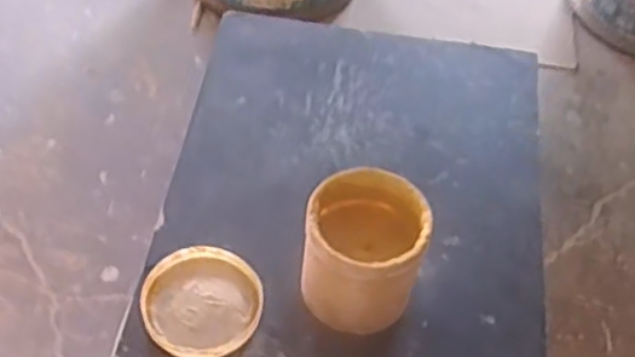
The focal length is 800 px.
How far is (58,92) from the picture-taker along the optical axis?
1201mm

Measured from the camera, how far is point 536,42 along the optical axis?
1.345 metres

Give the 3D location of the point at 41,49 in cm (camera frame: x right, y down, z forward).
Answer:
(-43.9, -20.6, 125.5)

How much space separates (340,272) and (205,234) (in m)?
0.143

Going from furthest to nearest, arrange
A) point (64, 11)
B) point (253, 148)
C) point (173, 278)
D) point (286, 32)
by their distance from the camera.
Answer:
point (64, 11), point (286, 32), point (253, 148), point (173, 278)

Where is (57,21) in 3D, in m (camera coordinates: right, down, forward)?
(-0.428, -0.259, 1.301)

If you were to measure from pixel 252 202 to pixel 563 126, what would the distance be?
73.7 cm

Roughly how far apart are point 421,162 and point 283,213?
5.04 inches

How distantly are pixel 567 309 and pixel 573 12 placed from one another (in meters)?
0.593

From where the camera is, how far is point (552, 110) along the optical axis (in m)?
1.246

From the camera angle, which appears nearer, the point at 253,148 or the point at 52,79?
the point at 253,148

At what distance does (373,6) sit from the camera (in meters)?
1.392

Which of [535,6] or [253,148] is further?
[535,6]

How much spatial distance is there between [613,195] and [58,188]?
0.781m

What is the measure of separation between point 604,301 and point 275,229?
0.589m

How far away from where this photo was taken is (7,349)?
93.0 centimetres

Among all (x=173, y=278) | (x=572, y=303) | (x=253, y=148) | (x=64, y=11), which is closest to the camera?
(x=173, y=278)

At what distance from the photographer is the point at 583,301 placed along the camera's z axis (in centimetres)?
102.8

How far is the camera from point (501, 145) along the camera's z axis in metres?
0.687

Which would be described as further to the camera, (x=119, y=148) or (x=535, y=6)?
(x=535, y=6)

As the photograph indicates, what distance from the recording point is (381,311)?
0.546 m

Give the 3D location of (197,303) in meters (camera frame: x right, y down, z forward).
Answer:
(-0.085, 0.089, 0.560)

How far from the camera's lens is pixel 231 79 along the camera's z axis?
71.0 cm
